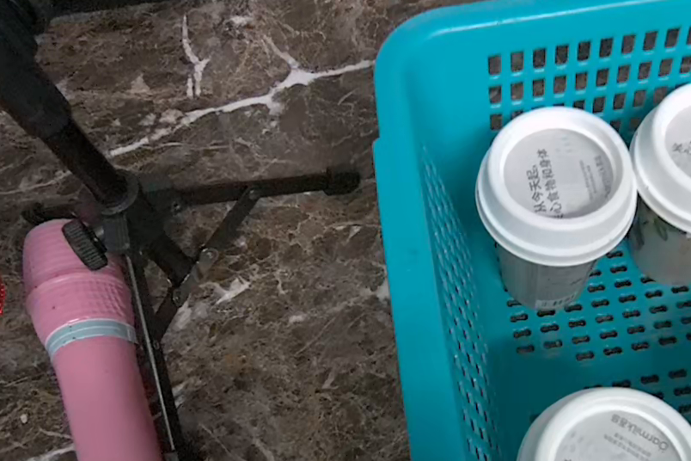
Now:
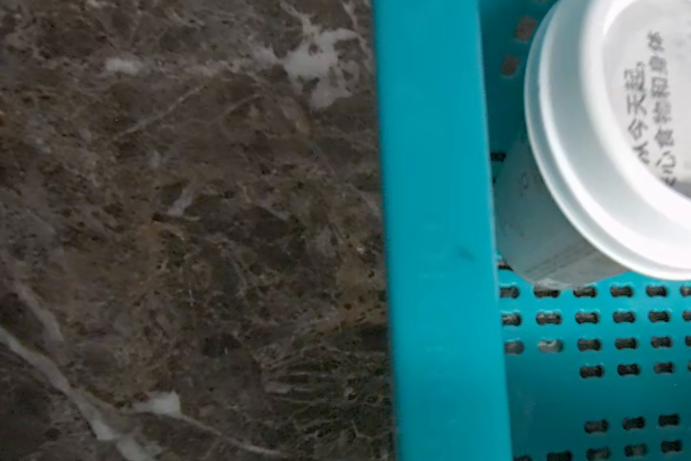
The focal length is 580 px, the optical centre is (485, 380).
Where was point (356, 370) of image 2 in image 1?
hidden
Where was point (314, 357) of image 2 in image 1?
[406, 452]
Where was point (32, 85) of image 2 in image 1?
[257, 339]
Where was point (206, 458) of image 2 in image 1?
out of view
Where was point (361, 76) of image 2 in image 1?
hidden
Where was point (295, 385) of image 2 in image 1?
out of view
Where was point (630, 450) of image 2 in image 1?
out of view
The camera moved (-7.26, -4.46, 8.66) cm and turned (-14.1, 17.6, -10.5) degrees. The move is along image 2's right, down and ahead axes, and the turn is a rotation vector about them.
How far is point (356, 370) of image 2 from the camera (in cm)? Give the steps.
Same point in image 1: hidden, so can't triangulate
Depth by eye ~ 18.2 cm
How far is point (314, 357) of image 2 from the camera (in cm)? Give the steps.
Same point in image 1: (406, 452)
Lens distortion: small
Corrected for the turn = (406, 452) rotated by (14.1, -17.6, 10.5) degrees = (210, 273)
Disparity in x = 210 - 314 = -104 px
Pixels from centre = 210 - 485 = -275 px
Depth = (focal length * move right - pixels from centre * move ahead) / disparity = (580 * (-7.26) - (-275) * 8.66) / (-104) = (-4210.8 - (-2381.5)) / (-104) = -1829.3 / (-104) = 17.6 cm
